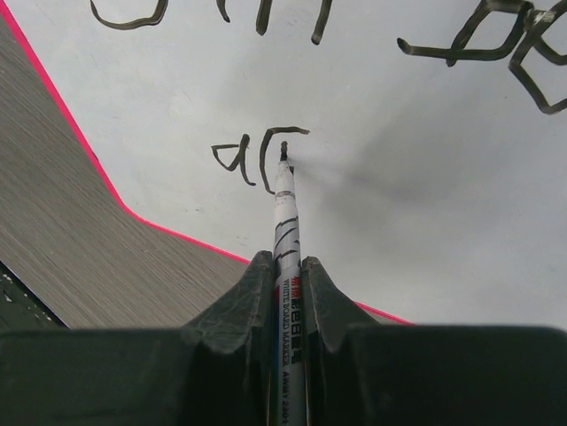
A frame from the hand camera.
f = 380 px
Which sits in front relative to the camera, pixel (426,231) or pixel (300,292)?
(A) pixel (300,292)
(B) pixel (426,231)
A
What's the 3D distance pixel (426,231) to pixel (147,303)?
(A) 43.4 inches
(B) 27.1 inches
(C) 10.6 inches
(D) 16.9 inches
C
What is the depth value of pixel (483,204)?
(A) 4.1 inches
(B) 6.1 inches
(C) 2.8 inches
B
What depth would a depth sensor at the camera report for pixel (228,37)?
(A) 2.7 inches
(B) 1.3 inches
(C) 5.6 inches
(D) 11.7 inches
C
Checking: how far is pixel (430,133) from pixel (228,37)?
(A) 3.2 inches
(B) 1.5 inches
A
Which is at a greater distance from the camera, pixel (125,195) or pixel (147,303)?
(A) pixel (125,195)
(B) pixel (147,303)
B
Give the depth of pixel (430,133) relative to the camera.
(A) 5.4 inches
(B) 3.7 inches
A
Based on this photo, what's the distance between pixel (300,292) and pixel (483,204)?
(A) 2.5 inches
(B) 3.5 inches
B
